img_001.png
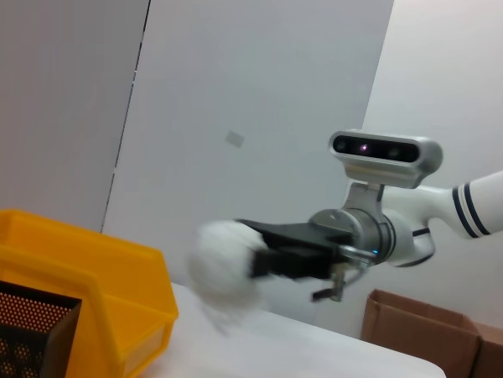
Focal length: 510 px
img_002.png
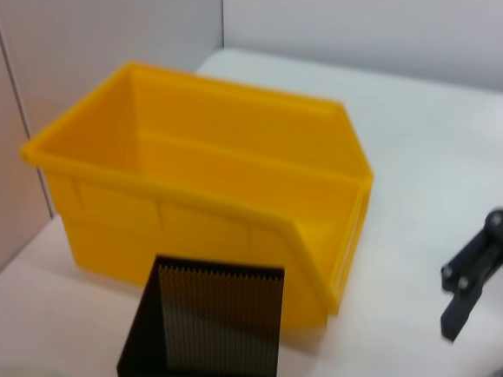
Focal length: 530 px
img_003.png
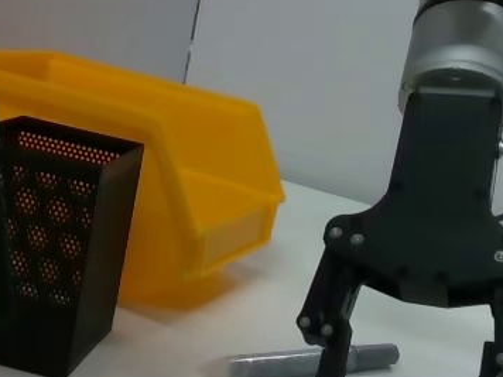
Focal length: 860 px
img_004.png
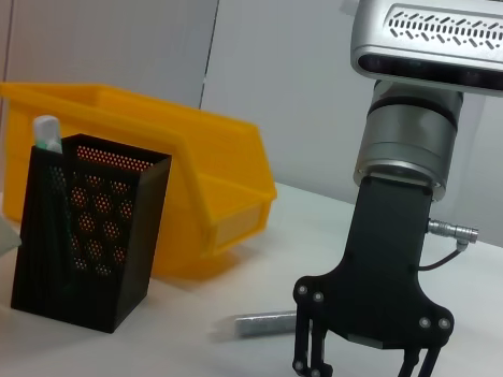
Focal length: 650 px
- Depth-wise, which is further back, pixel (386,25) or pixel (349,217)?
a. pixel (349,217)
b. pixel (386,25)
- a
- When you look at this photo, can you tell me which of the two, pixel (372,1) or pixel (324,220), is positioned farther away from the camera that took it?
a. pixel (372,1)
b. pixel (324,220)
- b
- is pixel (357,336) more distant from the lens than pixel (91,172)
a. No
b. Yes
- a
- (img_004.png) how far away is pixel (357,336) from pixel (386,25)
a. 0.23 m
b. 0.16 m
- b
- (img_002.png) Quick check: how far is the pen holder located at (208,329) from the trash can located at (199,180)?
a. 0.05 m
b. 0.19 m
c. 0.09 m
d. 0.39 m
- b
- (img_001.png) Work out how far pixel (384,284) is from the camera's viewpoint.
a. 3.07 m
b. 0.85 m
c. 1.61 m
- a
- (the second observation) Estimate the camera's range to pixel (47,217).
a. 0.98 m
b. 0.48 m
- b
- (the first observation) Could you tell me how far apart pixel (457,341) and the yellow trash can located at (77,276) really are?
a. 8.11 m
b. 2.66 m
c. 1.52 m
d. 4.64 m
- b
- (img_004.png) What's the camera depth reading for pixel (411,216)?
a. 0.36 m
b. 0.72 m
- a
